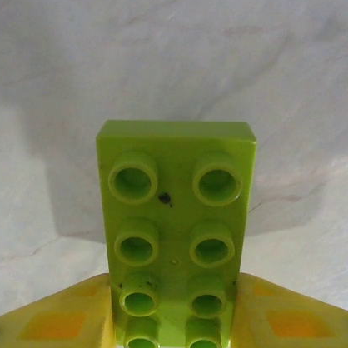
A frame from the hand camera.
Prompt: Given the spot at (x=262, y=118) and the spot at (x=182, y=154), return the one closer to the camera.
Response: spot at (x=182, y=154)

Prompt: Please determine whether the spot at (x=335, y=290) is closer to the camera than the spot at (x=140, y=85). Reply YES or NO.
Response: NO

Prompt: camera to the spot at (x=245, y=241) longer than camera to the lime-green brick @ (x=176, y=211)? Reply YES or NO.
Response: YES

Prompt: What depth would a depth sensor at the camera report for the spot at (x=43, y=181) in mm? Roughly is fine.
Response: 97

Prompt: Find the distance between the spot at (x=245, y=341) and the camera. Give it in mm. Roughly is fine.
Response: 67

